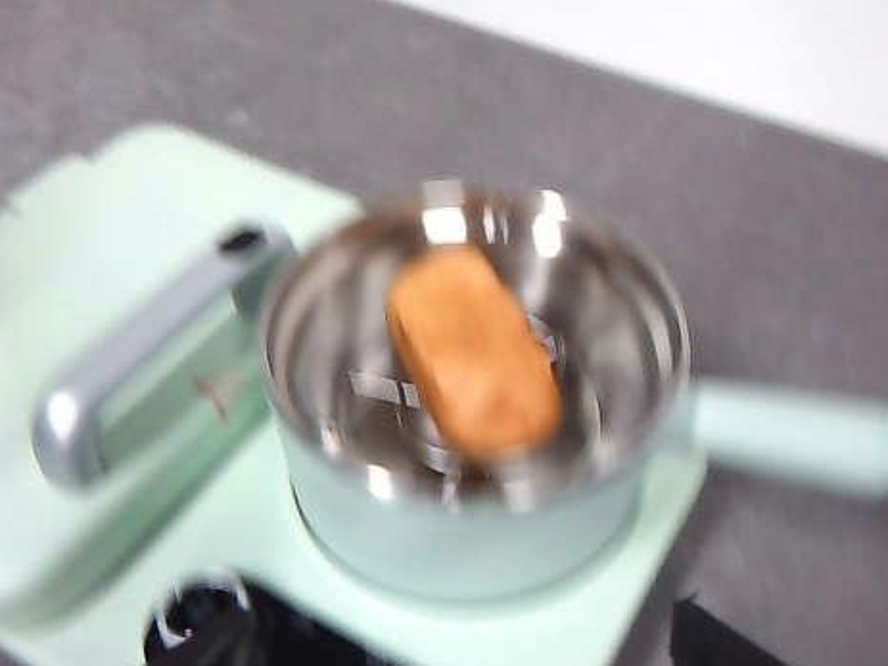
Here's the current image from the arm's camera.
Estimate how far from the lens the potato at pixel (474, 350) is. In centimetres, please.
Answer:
approx. 32.0 centimetres
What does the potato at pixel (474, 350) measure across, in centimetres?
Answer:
approx. 4.9 centimetres
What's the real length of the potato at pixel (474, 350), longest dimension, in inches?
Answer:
approx. 3.6 inches
